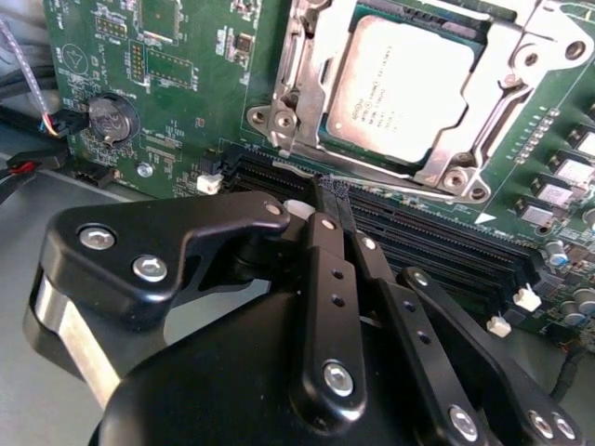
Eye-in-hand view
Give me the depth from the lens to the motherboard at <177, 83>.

15.3 cm from the camera.

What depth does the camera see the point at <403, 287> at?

Around 10.3 cm.

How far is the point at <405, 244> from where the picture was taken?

About 16.9 cm.

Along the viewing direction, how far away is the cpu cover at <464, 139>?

I'd say 13.1 cm.

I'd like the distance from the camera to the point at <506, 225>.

Around 15.3 cm.

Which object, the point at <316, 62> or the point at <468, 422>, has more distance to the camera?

The point at <316, 62> is deeper.

